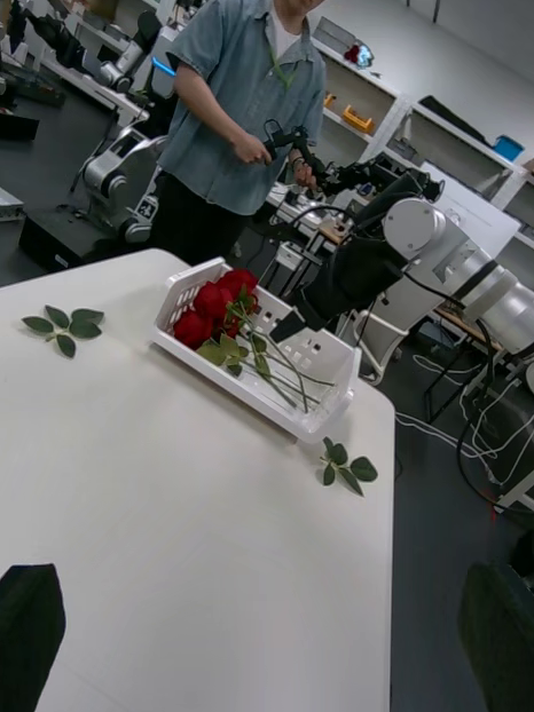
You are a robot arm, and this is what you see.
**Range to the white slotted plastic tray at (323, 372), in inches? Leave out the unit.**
38

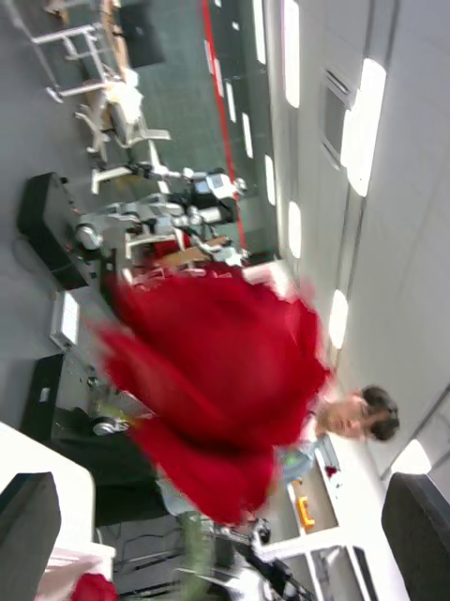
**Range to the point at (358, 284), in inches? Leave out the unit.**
175

